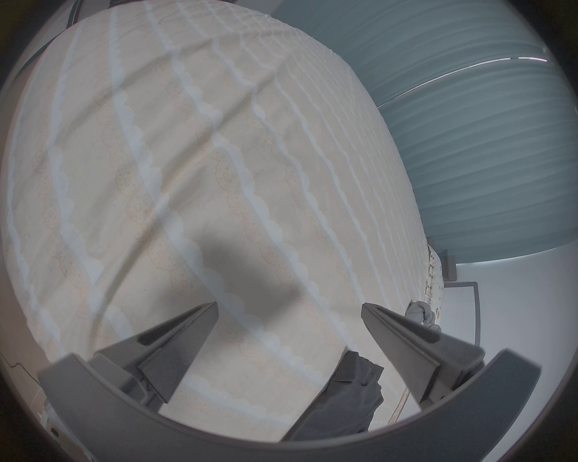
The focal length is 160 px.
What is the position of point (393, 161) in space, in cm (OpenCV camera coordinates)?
(48.9, -32.4, 60.7)

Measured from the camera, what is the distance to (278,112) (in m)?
0.19

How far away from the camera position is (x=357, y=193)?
0.29m

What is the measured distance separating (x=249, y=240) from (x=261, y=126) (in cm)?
13.9

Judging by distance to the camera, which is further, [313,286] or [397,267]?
[397,267]

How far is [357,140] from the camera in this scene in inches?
13.84

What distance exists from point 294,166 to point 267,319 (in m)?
0.18

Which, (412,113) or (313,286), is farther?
(412,113)

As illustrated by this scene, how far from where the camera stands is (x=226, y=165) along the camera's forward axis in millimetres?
136

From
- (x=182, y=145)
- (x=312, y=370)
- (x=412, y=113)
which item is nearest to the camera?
(x=182, y=145)

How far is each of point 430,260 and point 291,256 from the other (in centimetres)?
137.4

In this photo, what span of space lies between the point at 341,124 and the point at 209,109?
0.988 ft

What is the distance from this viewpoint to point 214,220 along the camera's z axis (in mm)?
124

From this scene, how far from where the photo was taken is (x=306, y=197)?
19.7cm

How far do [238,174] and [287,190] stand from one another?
60 mm

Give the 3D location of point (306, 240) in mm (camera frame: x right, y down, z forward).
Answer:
(22, 11, 186)

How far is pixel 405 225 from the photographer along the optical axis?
20.84 inches

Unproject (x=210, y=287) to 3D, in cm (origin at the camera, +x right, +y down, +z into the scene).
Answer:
(-6.3, 4.6, 11.4)

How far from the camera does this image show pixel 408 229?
0.56 m

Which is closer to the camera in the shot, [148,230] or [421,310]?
[148,230]

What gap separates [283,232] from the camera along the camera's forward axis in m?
0.17

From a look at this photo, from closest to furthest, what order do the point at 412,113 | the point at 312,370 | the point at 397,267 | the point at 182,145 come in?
the point at 182,145 → the point at 312,370 → the point at 397,267 → the point at 412,113

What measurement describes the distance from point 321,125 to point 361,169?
0.14 metres
